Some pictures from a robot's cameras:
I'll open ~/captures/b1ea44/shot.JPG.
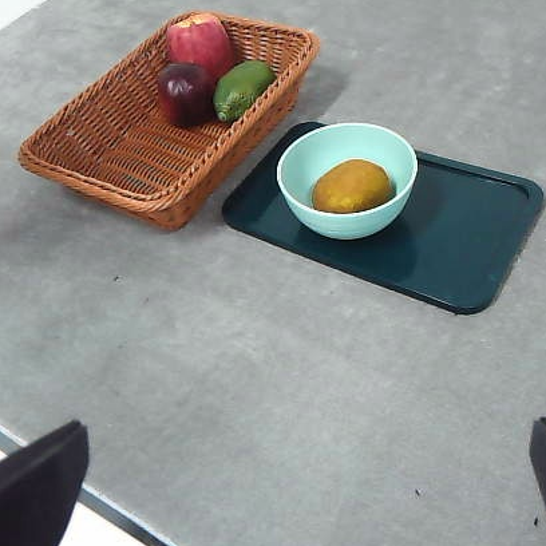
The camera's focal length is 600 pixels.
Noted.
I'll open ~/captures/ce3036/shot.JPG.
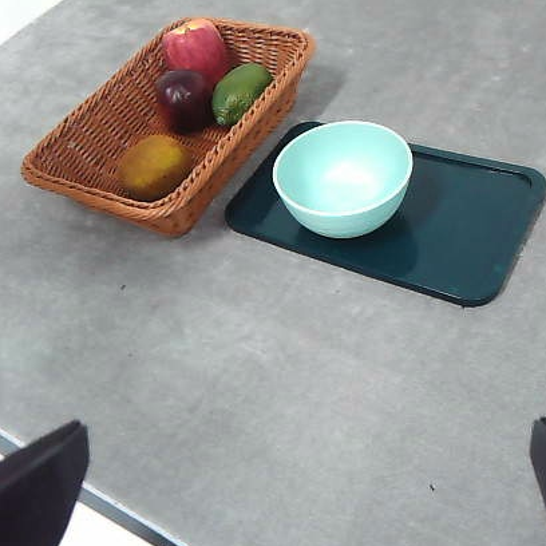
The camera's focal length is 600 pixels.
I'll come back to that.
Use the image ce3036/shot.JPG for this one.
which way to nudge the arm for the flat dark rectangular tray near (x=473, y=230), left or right Right.
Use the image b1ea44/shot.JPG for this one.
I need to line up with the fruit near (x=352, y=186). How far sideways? 3.7 centimetres right.
